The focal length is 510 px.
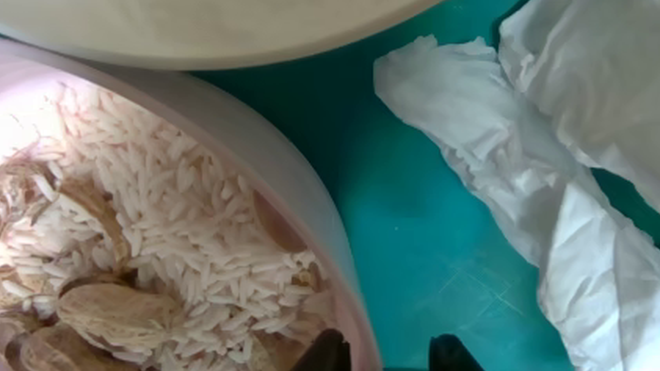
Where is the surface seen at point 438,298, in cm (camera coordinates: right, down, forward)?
(2.7, 2.8, 12.7)

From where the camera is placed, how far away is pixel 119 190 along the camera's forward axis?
113 mm

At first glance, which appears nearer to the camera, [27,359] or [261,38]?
[261,38]

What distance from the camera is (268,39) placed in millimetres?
63

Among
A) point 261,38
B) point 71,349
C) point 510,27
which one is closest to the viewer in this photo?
point 261,38

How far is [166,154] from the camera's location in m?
0.110

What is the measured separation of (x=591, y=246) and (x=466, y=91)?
0.037m

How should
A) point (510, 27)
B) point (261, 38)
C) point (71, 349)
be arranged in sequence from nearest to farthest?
point (261, 38) → point (510, 27) → point (71, 349)

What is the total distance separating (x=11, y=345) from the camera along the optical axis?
131 millimetres

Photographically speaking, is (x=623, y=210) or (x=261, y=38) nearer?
(x=261, y=38)

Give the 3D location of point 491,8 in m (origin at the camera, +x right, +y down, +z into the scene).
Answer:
(0.032, -0.036, 0.098)

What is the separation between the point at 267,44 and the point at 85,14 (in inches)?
1.08

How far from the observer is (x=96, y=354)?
118 millimetres

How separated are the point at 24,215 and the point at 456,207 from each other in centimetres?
9.7

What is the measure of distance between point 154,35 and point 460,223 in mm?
78

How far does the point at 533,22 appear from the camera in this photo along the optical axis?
0.090 metres

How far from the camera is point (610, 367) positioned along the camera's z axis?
86mm

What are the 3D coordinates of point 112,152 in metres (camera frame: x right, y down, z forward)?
(-0.045, -0.007, 0.112)

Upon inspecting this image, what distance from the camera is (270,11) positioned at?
7.4 centimetres

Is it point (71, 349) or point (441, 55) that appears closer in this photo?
point (441, 55)

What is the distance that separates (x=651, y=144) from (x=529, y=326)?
0.077 m

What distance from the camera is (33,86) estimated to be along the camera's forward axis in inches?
4.46

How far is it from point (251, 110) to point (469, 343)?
0.264 feet
